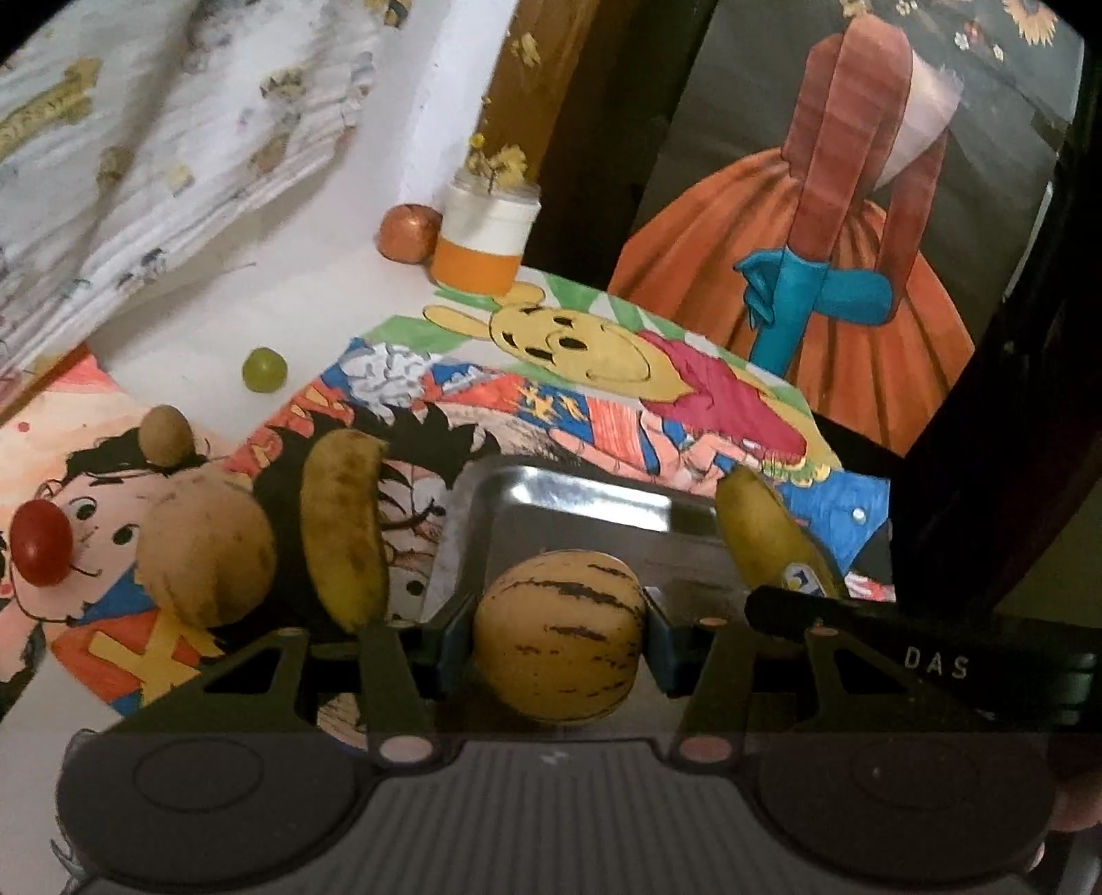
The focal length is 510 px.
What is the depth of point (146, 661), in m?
0.120
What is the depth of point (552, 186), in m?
0.541
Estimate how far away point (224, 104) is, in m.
0.186
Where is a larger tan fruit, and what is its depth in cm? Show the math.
Pixel: (560, 623)
Opposite edges: (474, 628), (642, 643)
Apparent size = sqrt((642 - 474)**2 + (643 - 628)**2) = 169 px
Actual size ~ 4.3 cm
Depth = focal length * actual size / apparent size = 510 * 4.3 / 169 = 13.0 cm
